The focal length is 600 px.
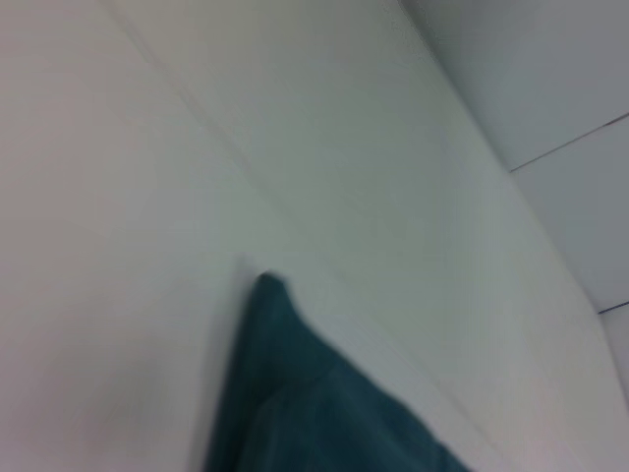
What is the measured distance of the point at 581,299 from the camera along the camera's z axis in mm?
1025

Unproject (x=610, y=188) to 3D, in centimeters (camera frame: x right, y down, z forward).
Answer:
(47.5, -8.2, 95.0)

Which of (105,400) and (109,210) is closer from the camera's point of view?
(105,400)

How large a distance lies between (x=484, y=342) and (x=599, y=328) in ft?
2.114

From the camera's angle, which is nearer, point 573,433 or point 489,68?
point 573,433

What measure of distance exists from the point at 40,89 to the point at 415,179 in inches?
15.13

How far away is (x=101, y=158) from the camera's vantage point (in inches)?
9.29

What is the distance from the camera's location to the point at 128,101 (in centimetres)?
26.3

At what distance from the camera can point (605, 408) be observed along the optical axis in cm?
82.3

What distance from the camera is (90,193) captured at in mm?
224

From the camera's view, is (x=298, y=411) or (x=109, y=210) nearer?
(x=109, y=210)

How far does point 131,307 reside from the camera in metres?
0.219

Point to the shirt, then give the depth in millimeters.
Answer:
(296,393), 267 millimeters

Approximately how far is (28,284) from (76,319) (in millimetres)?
19

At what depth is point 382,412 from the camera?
0.330 meters

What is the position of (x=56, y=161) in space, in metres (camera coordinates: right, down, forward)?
(-0.090, -0.028, 0.217)

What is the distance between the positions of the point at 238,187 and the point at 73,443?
0.158 metres

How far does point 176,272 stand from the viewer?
0.805 feet
